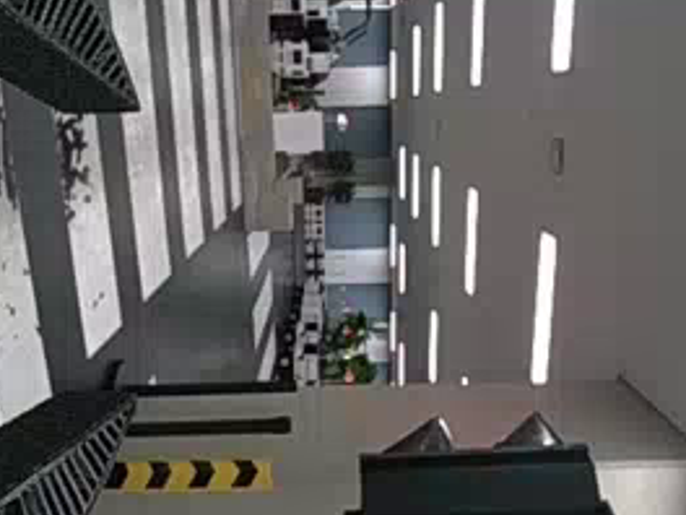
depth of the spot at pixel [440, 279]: 8.5 meters.
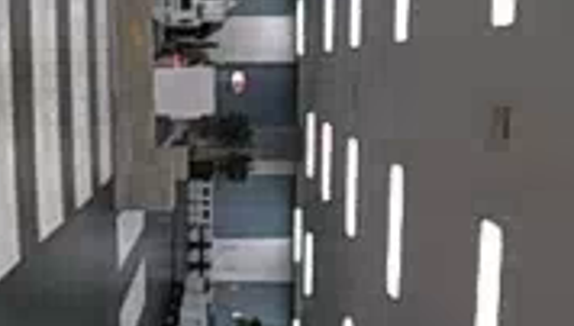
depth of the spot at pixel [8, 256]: 3.4 meters.
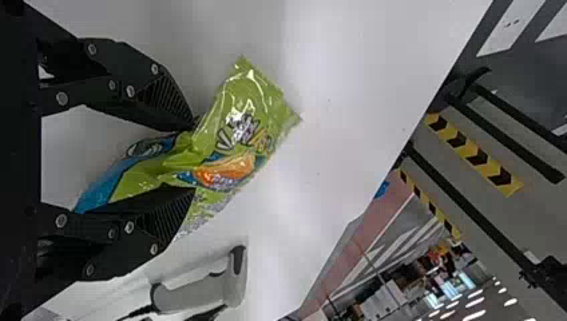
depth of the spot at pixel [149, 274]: 0.4 meters.
